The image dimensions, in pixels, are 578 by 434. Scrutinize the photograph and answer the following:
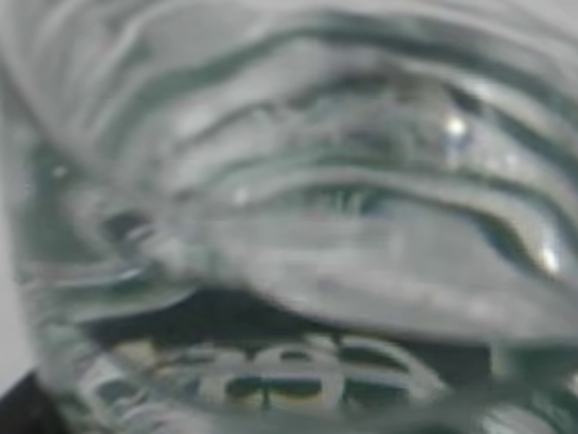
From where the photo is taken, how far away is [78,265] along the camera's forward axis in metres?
0.179

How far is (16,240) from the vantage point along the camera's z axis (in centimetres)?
18.5

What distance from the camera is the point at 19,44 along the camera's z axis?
247mm

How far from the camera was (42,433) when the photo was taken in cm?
9.5
